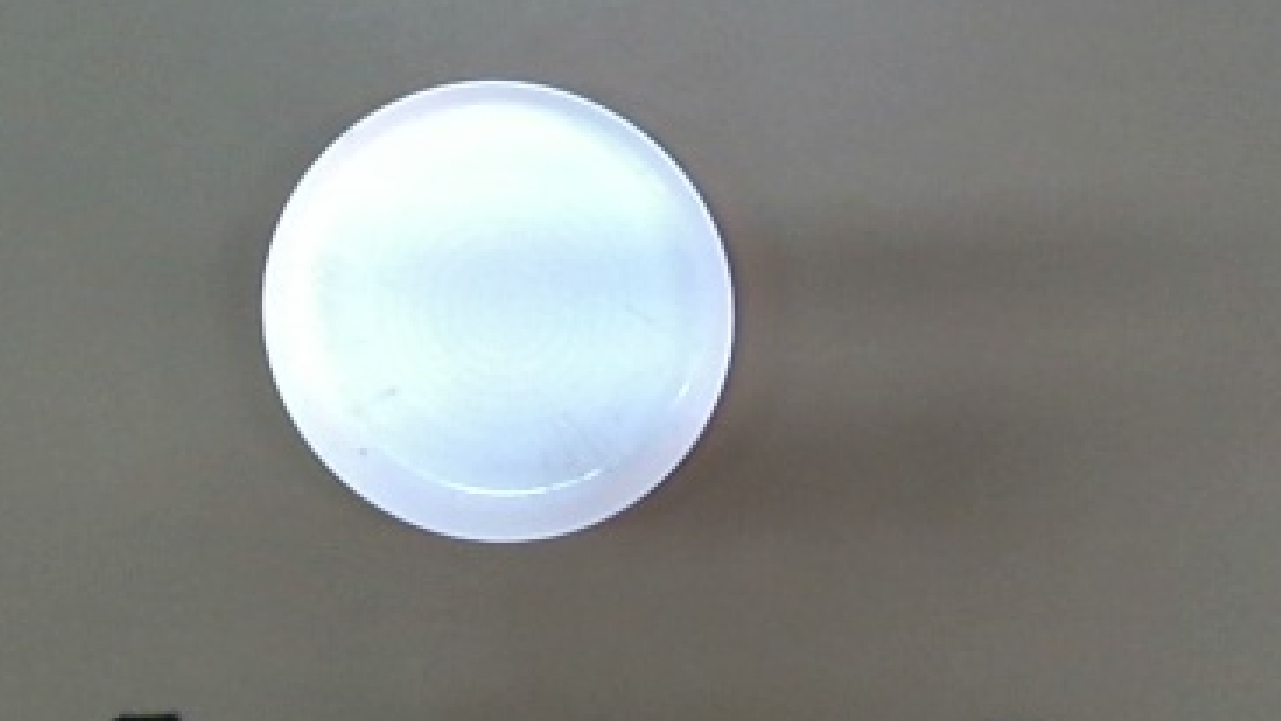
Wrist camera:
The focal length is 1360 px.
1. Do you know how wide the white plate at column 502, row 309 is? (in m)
0.183 metres
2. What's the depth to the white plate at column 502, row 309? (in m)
0.547 metres
